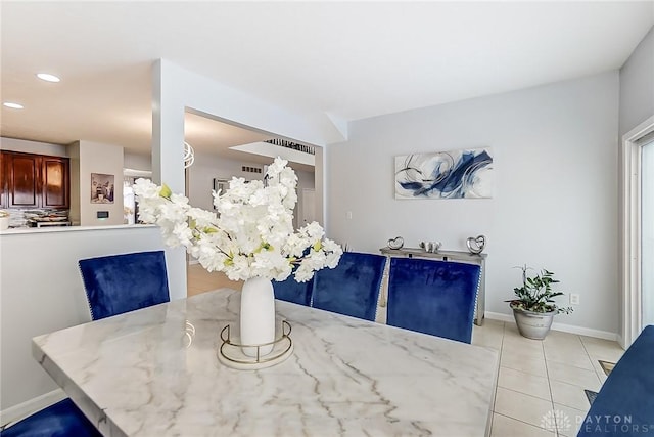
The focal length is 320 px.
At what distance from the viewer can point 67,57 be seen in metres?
2.62

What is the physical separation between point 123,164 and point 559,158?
23.3ft

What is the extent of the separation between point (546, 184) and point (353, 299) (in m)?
2.70

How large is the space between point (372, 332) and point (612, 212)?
3057mm

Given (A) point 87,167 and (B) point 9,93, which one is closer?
(B) point 9,93

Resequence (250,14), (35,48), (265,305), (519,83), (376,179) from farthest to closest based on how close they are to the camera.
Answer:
(376,179), (519,83), (35,48), (250,14), (265,305)

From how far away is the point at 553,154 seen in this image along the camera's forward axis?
3299 mm

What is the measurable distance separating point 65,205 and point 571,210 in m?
7.79

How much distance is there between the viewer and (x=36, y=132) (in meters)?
5.08

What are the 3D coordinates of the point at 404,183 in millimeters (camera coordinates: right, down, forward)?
(998, -450, 4172)

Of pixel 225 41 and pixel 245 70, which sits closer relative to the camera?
pixel 225 41

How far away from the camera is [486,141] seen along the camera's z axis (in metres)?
3.65

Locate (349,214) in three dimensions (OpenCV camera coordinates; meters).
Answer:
(0.34, -0.06, 4.70)

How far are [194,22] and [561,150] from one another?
349cm

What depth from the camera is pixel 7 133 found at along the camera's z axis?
5.11 m

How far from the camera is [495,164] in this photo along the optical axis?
3.60m

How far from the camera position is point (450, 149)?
388 cm

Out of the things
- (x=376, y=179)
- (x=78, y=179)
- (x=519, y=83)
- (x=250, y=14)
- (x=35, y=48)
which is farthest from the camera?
(x=78, y=179)

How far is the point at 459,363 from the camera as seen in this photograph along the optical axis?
1111mm

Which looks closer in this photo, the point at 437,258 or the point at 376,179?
the point at 437,258

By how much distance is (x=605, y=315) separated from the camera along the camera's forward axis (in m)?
3.09

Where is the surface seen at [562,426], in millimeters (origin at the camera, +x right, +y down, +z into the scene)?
(1343, 1183, 1838)

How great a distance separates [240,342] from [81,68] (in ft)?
9.85
